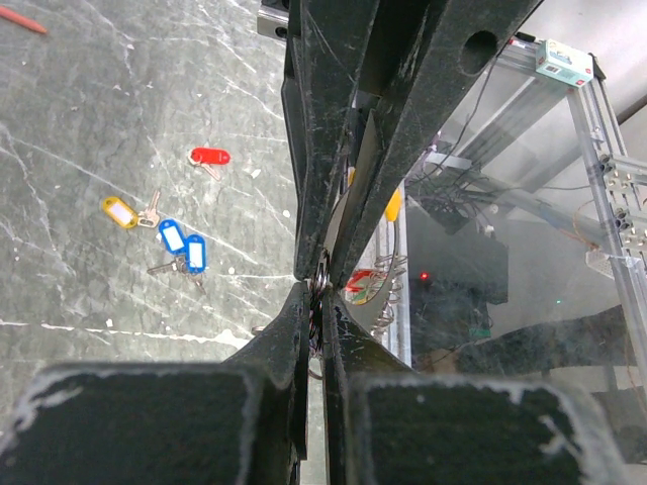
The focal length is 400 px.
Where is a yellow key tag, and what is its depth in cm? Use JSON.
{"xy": [115, 207], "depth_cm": 46.8}
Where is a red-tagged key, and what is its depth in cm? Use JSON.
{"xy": [200, 156], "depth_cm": 52.4}
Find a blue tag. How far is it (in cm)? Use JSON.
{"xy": [174, 239], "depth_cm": 47.1}
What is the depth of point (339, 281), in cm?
13.8
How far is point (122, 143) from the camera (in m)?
0.504
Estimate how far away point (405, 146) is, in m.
0.107
